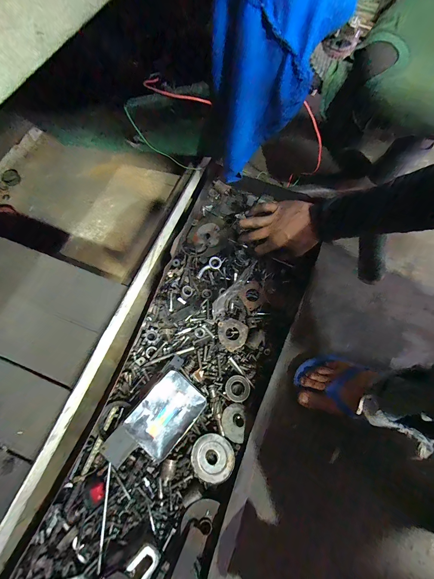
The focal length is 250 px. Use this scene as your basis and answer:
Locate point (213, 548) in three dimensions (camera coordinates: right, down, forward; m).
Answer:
(-0.006, 0.404, 0.387)

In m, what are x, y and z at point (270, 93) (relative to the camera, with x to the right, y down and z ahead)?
(0.067, -0.243, 0.309)

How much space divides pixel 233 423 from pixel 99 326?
28.6 cm

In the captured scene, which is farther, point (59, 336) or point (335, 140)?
point (335, 140)

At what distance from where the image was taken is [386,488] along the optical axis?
0.482 meters

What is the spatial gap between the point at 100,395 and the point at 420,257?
2.641 ft

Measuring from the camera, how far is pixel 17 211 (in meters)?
0.631

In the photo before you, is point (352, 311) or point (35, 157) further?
point (35, 157)

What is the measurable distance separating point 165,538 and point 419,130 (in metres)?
0.891

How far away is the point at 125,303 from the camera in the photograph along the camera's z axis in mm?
409

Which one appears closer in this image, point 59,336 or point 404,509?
point 59,336

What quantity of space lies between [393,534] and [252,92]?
29.58 inches

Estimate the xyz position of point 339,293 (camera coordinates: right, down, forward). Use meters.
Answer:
(0.281, 0.008, 0.569)

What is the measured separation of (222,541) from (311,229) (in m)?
0.534

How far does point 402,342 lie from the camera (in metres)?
0.538

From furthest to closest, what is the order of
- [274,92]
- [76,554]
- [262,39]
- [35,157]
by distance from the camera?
[35,157]
[76,554]
[274,92]
[262,39]

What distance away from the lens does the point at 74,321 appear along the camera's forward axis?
15.94 inches

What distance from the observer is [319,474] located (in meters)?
0.518

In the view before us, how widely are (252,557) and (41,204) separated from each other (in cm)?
88.9

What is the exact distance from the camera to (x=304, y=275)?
22.11 inches

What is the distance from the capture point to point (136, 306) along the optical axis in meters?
0.548

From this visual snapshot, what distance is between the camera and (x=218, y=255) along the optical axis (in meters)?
0.558

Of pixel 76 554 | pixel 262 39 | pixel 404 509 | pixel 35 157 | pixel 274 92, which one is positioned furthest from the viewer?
pixel 35 157
